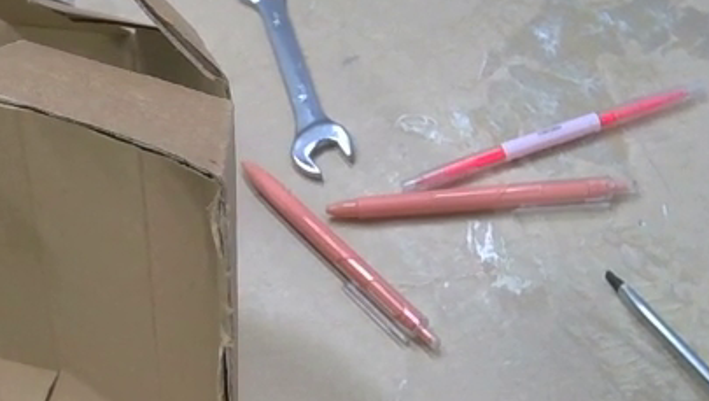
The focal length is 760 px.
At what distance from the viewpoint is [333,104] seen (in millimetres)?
440

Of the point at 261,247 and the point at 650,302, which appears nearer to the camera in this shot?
the point at 650,302

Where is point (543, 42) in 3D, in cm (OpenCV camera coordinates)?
(10.0, -8.5, 44.3)

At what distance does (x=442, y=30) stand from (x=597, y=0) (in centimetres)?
8.5

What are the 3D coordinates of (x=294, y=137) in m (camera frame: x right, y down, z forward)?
(-0.034, -0.034, 0.426)

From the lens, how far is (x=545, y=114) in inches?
16.45

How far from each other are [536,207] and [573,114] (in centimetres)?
5.8

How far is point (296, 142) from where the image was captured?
424mm

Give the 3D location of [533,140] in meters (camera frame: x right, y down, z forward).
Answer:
(0.087, -0.029, 0.401)

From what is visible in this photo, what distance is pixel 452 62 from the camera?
0.444 meters

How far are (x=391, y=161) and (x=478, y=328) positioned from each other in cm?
10.4

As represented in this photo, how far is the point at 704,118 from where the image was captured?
40.5 centimetres

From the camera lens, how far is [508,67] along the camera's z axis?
1.436ft

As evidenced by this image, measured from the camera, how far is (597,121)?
40.3cm

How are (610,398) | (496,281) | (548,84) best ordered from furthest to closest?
(548,84)
(496,281)
(610,398)

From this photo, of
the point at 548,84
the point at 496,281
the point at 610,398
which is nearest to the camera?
the point at 610,398

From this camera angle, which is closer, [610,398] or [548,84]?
[610,398]

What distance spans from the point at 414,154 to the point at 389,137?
0.71 inches

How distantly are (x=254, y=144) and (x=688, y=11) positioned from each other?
242mm

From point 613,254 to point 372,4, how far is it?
0.208m

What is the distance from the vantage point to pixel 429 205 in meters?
0.391

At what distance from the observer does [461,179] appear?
0.403 m

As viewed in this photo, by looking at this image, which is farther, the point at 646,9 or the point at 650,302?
the point at 646,9
